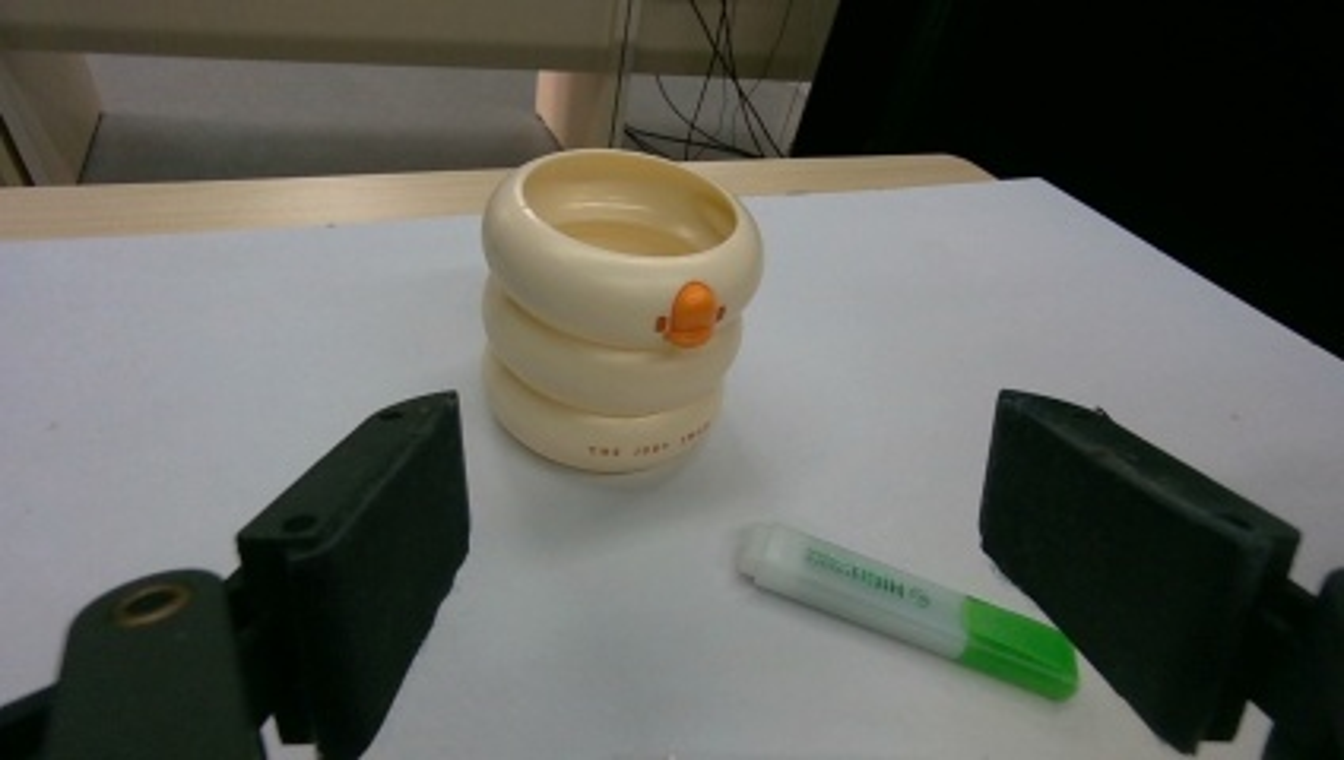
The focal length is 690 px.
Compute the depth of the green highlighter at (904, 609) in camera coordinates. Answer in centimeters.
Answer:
24.0 cm
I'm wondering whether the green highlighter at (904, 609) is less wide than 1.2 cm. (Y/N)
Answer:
N
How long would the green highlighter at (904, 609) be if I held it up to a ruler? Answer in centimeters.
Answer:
12.1 cm
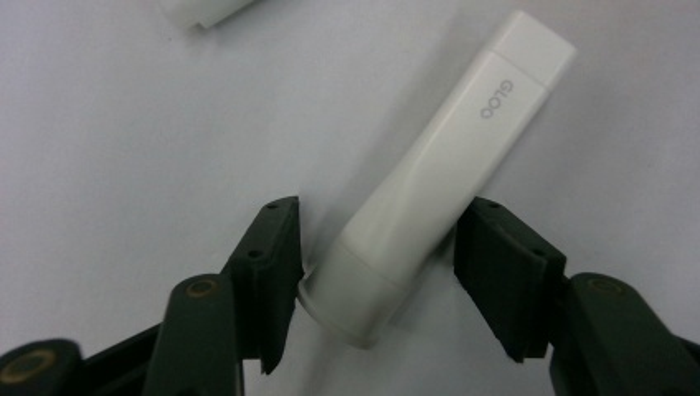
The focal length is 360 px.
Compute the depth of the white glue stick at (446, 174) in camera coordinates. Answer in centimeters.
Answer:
7.8 cm
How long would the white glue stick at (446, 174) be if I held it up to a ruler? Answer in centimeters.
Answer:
8.3 cm
